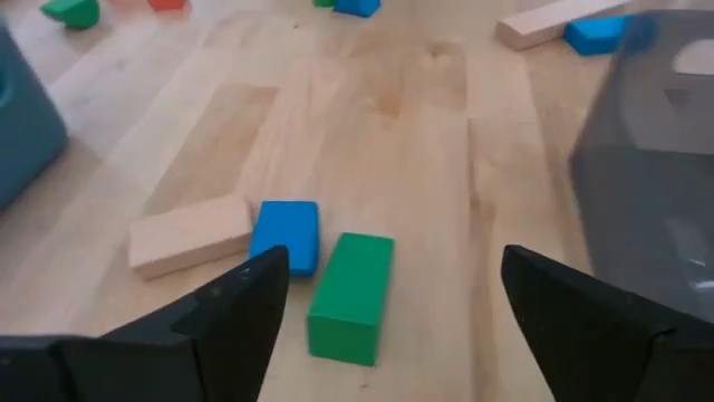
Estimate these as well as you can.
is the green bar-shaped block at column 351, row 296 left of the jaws yes
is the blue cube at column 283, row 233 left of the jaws yes
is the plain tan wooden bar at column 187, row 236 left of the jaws yes
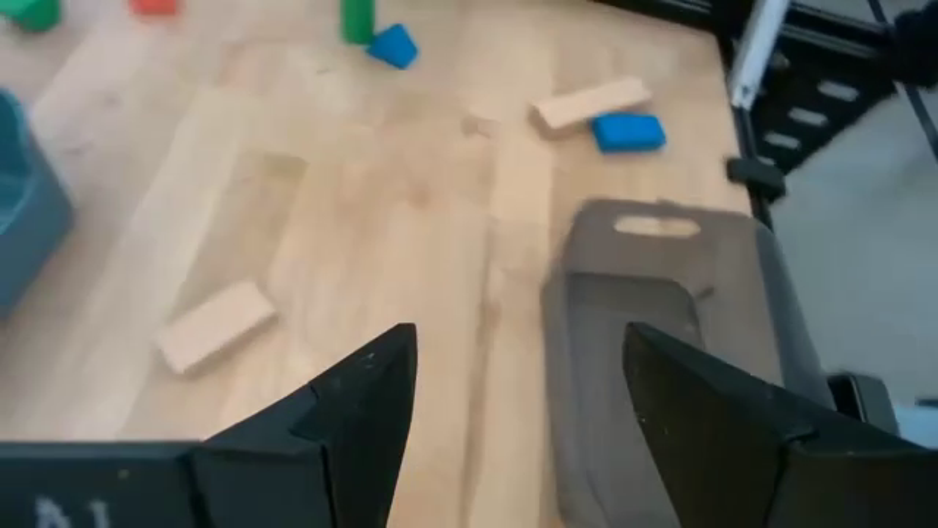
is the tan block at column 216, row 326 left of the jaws yes
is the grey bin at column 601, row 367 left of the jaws no
